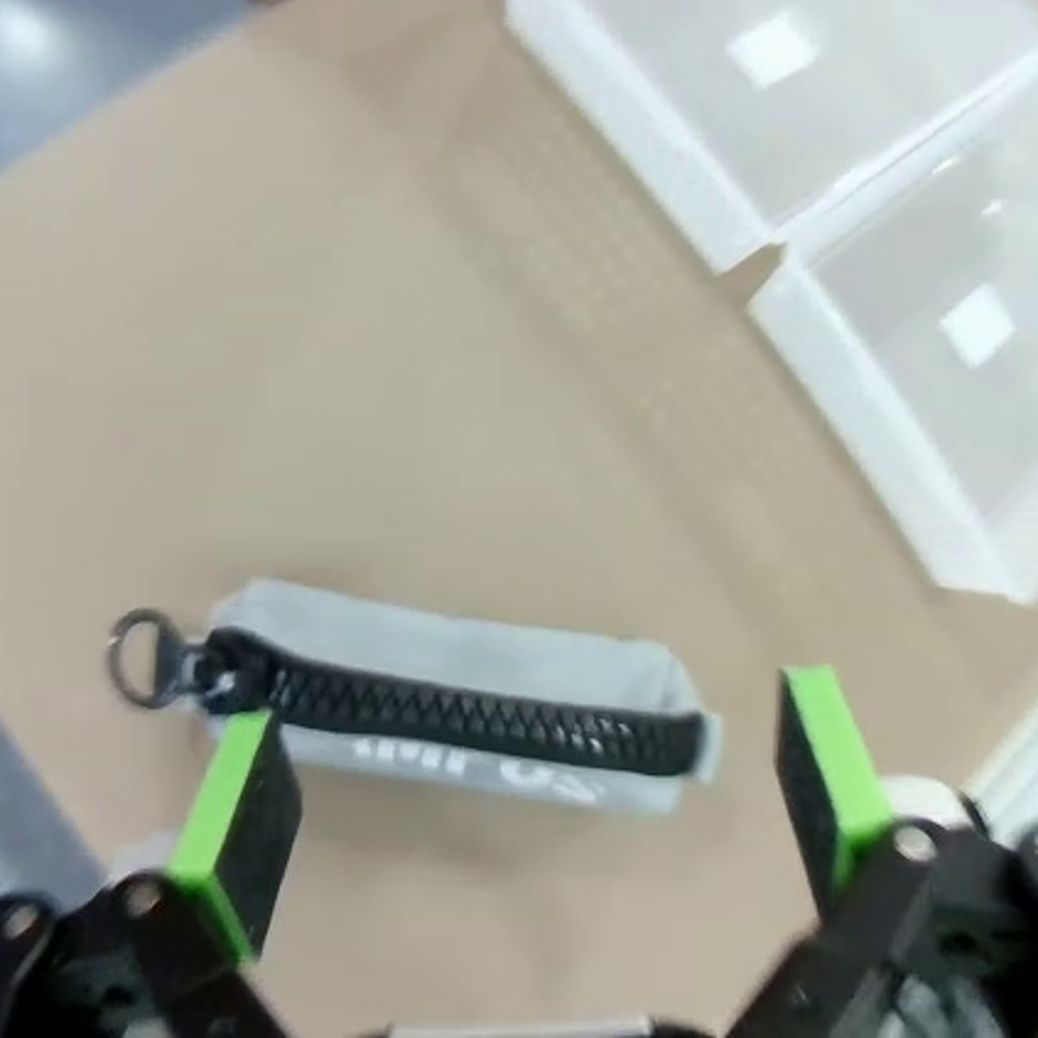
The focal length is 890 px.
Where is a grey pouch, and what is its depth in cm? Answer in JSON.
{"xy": [568, 717], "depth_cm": 33.0}
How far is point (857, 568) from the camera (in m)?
0.444
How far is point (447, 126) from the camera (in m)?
0.455
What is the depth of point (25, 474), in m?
0.406
